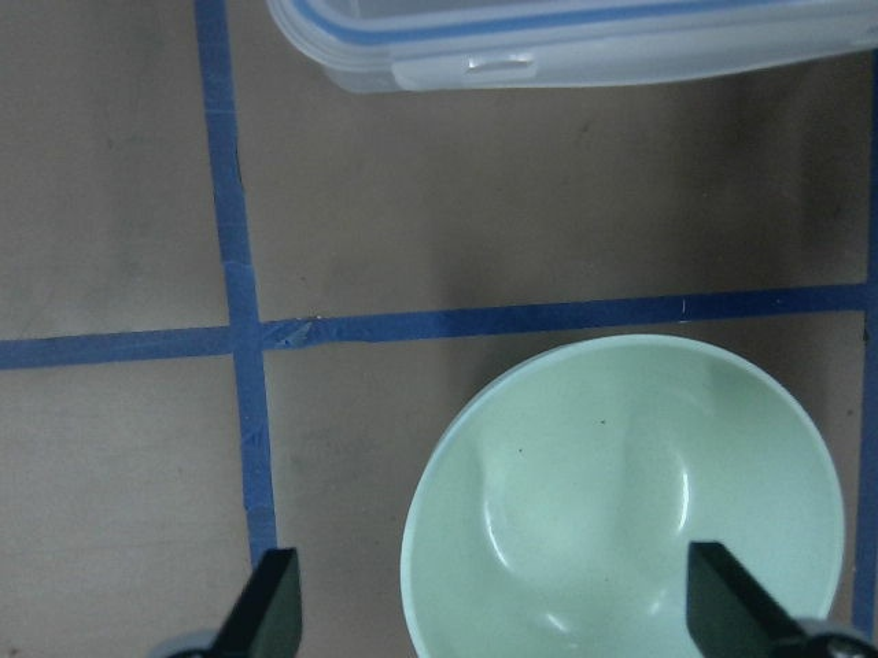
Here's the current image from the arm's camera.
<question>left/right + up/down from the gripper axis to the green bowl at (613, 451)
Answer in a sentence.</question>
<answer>5.1 cm to the right and 0.4 cm up should do it.</answer>
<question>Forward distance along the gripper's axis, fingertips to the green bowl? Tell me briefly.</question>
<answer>7.7 cm or so.</answer>
